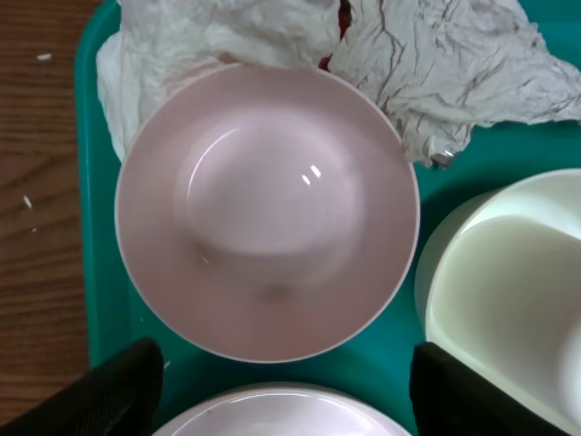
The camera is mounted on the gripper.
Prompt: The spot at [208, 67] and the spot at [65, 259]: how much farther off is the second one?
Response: 61 mm.

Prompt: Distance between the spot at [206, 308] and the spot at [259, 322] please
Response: 25 mm.

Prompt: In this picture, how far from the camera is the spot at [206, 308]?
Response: 175 mm.

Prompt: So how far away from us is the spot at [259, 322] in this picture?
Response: 179 mm.

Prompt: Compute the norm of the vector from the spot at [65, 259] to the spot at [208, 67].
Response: 133 mm.

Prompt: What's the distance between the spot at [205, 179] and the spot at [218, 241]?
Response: 31 mm.

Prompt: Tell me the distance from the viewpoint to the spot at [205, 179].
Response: 192 mm.

